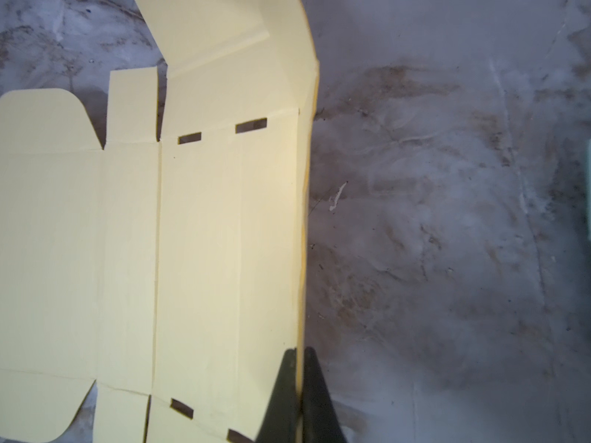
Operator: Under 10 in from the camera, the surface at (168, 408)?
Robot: Yes.
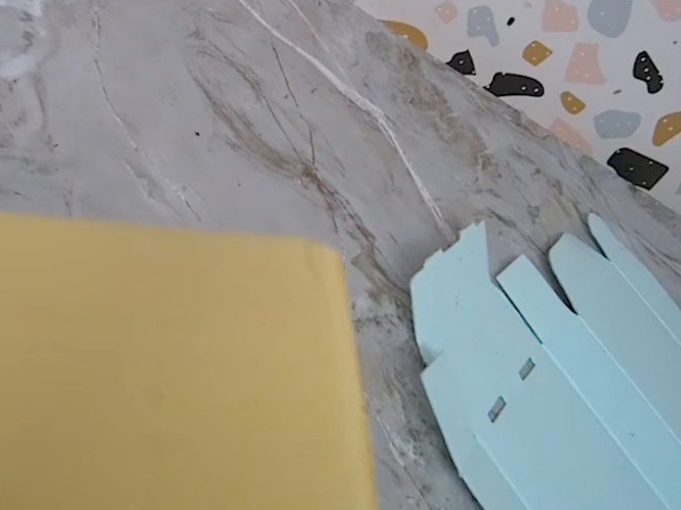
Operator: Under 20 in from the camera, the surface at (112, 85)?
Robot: Yes.
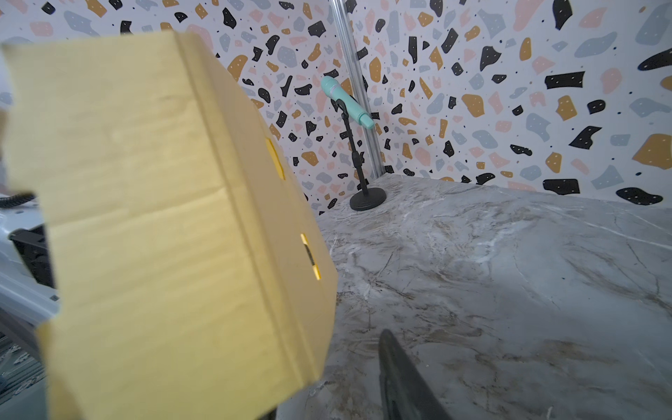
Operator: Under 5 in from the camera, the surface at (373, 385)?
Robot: No.
